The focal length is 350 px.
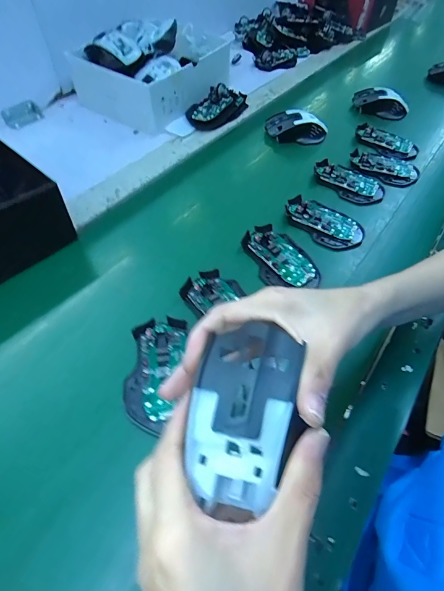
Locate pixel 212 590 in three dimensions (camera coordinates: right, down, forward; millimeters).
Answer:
(-3, 121, 153)

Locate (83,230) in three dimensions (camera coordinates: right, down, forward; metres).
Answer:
(-0.186, -0.090, 0.492)

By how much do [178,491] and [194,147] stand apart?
0.566m

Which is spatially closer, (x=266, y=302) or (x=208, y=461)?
(x=208, y=461)

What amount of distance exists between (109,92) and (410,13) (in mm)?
1123

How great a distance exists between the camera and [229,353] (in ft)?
0.683

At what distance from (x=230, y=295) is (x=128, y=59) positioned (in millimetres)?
474

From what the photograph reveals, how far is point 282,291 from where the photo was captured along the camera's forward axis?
234 mm

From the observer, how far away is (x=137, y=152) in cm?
63.4

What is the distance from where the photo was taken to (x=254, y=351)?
20.2cm

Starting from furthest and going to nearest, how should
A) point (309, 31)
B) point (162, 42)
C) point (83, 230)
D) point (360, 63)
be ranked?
point (360, 63)
point (309, 31)
point (162, 42)
point (83, 230)

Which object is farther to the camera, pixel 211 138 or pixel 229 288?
pixel 211 138

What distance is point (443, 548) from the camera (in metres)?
0.208

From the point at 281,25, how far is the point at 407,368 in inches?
35.50

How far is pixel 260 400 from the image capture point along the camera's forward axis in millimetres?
185

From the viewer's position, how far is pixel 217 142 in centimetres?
62.4

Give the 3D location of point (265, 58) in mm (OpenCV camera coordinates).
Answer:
(103, -555, 787)

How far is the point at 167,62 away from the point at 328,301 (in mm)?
582

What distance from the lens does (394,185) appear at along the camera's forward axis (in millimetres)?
550

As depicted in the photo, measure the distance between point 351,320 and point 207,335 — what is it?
94 millimetres

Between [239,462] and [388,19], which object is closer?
[239,462]

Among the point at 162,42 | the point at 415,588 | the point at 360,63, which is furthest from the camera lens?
the point at 360,63

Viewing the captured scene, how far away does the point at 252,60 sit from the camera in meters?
0.801
